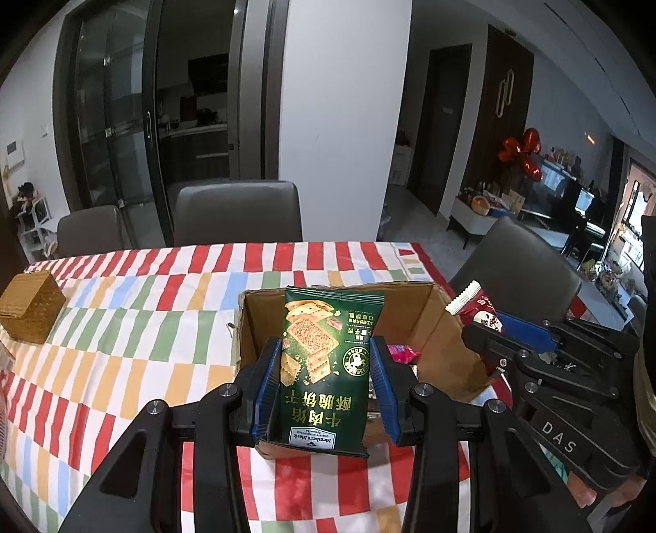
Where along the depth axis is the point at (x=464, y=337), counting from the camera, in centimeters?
Its depth is about 13.8 centimeters.
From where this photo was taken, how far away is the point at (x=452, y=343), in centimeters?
25.7 centimeters from the camera.
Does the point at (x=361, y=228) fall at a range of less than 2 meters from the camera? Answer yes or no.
Yes
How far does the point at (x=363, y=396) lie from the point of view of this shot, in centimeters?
Roughly 10.6 centimeters from the viewpoint.
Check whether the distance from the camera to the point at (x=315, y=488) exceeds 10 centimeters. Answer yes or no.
Yes
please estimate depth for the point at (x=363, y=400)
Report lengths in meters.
About 0.106 meters from the camera.
